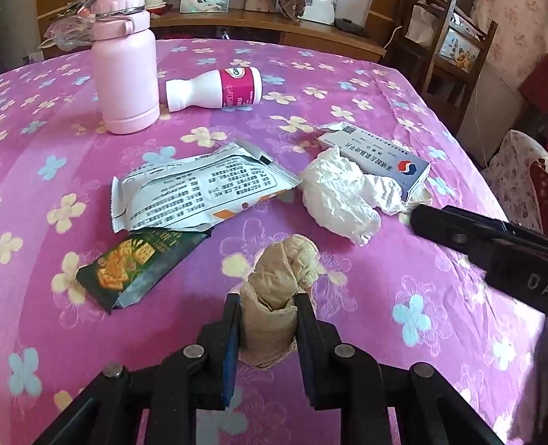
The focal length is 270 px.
> Which is nearer to the camera, would you say: the point at [256, 390] or the point at [407, 166]?
point at [256, 390]
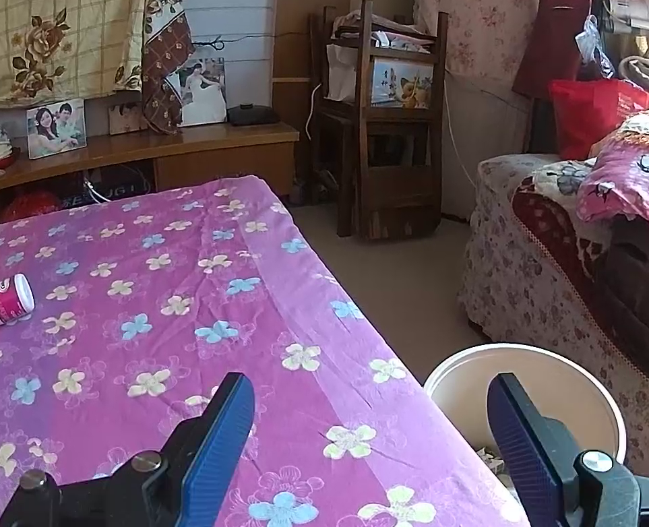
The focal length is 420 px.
> Which is nearer to the camera, would you say: the point at [269, 9] or the point at [205, 265]?
point at [205, 265]
